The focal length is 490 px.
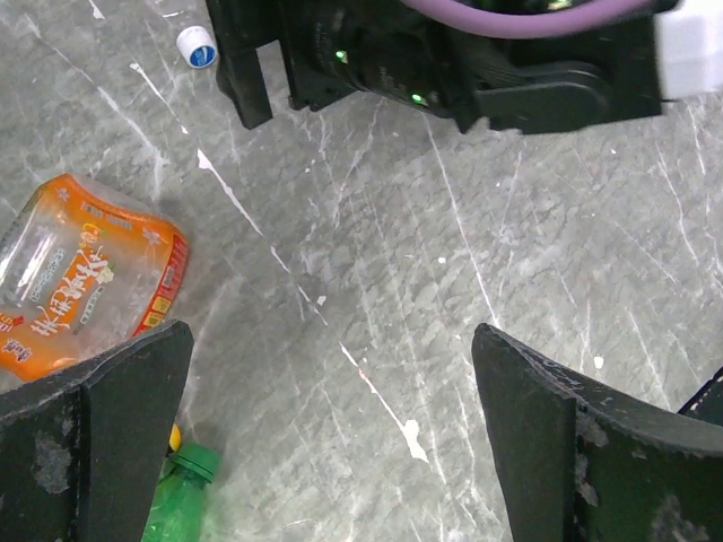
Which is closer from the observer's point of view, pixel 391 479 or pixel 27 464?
pixel 27 464

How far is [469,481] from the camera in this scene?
0.377m

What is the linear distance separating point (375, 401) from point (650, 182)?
352 mm

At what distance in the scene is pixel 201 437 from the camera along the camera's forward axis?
1.181 feet

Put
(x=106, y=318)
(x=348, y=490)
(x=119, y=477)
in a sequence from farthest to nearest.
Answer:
1. (x=348, y=490)
2. (x=106, y=318)
3. (x=119, y=477)

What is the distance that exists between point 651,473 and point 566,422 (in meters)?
0.024

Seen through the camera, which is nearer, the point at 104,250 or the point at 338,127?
the point at 104,250

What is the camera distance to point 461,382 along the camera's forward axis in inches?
15.77

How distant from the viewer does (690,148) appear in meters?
0.511

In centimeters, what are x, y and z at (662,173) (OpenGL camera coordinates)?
(30.3, 9.9, -49.5)

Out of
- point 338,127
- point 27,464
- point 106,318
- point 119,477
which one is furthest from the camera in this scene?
point 338,127

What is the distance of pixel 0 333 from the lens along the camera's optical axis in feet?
1.036

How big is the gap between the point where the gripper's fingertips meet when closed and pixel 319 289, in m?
0.261

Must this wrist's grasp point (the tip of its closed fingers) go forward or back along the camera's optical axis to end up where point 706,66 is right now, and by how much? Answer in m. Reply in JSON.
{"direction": "forward", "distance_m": 0.043}

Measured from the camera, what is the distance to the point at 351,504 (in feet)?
1.182

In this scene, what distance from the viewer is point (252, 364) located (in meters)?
0.382

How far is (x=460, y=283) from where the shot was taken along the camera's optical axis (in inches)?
16.83

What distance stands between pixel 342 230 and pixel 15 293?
0.820 feet

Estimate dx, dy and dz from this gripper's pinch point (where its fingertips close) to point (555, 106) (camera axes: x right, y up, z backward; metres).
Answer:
(0.094, 0.090, -0.065)

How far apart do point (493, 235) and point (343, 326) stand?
162 mm

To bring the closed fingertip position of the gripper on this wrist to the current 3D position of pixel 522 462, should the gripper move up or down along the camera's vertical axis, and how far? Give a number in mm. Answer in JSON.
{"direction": "down", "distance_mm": 23}

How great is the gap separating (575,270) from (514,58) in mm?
281

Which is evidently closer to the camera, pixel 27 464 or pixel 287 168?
pixel 27 464

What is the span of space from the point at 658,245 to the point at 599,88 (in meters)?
0.326

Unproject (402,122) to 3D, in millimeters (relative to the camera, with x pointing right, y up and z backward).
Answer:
(40, 143, -472)

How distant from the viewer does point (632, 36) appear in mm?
190

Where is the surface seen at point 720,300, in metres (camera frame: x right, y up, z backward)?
(0.334, -0.028, -0.458)
